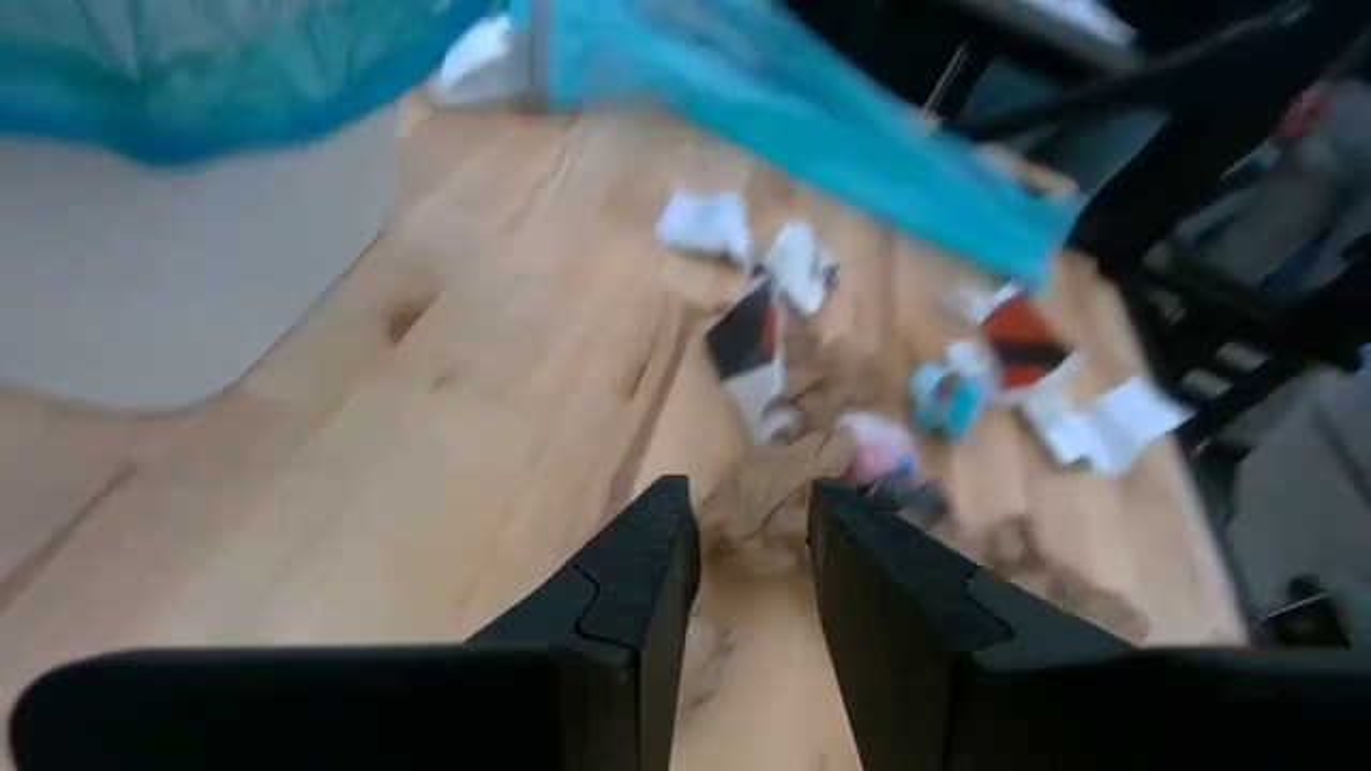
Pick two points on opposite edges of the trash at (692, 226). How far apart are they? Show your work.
Actual span ≈ 6.5 cm
Opposite edges: (656, 225), (748, 229)
Apparent span = √((748 - 656)² + (229 - 225)²) = 92 px
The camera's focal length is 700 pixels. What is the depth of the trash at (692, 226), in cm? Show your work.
Depth = focal length · actual span / apparent span = 700 · 6.5 / 92 = 49.5 cm
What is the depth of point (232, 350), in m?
0.28
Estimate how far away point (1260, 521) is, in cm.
201.7
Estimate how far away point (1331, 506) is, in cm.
221.6
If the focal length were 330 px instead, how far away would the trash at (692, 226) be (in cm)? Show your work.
Depth = focal length · actual span / apparent span = 330 · 6.5 / 92 = 23.3 cm
